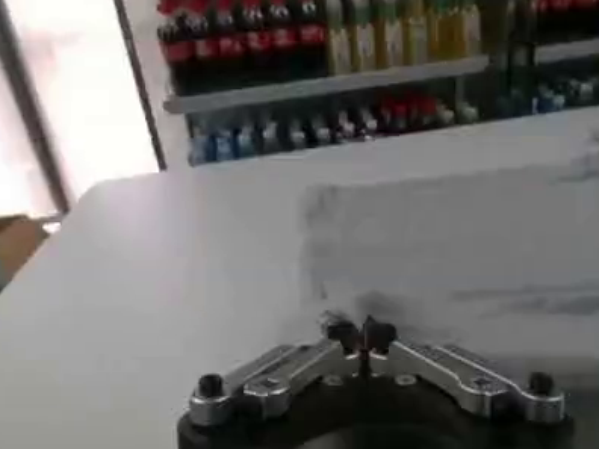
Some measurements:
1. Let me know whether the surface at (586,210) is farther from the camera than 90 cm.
Nope.
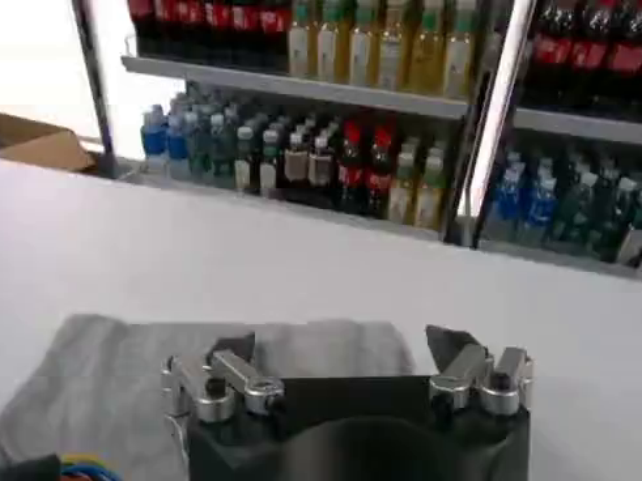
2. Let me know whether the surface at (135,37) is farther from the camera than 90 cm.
Yep.
